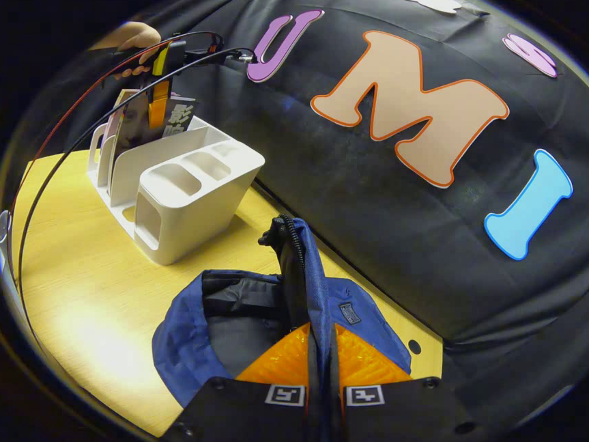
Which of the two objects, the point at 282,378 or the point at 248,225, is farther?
the point at 248,225

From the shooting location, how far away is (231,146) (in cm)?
43.1

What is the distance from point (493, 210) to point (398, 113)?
0.31 m

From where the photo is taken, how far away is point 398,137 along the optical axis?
38.4 centimetres

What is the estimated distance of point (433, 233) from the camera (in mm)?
420

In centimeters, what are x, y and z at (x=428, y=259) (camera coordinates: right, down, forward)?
(31.9, 10.3, 44.9)

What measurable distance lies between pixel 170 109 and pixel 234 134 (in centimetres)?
25.6

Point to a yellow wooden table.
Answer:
(78, 266)

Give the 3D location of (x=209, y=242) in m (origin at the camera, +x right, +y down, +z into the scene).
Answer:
(-0.179, 0.050, 0.435)

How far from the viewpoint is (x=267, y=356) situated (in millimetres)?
91

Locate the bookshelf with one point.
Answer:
(187, 197)

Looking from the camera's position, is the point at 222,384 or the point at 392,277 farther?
the point at 392,277

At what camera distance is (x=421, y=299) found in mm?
495

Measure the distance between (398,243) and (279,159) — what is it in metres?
0.39

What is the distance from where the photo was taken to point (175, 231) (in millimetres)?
292

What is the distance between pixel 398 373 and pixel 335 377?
0.03 metres

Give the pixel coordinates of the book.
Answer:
[136, 125]

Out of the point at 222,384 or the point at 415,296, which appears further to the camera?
the point at 415,296

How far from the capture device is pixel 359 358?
0.279ft

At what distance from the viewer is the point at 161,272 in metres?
0.31
